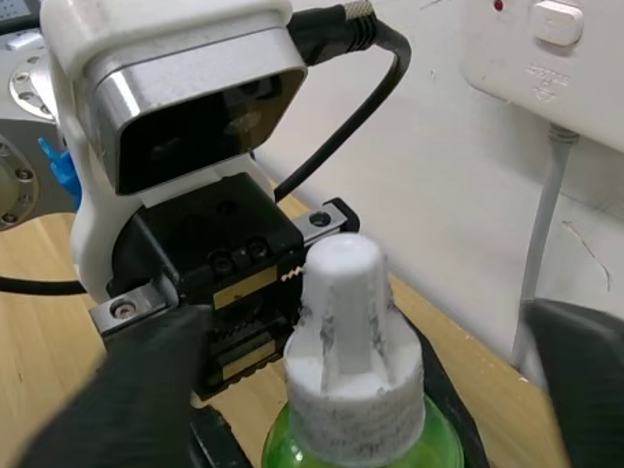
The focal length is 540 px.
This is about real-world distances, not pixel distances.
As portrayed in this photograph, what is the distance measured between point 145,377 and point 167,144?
52mm

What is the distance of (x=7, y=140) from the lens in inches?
6.93

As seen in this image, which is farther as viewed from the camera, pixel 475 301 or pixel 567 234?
pixel 475 301

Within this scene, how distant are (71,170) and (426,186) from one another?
0.695 feet

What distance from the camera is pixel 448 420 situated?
0.402ft

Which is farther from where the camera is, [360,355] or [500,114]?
[500,114]

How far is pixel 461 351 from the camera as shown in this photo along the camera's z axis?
0.329 meters

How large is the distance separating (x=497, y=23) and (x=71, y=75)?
0.152 meters

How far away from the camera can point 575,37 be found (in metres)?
0.167

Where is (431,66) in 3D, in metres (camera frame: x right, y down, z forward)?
(0.060, -0.083, 0.270)

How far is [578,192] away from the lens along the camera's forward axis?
22.7cm

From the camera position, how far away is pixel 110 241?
0.481 ft

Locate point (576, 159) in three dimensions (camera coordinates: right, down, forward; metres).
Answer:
(0.110, -0.031, 0.220)

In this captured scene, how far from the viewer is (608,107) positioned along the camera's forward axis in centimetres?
16.9

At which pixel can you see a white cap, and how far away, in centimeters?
[346,348], 9.5 centimeters

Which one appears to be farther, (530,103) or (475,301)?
(475,301)

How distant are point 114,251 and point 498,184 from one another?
19.0cm

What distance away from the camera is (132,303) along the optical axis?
0.137 meters
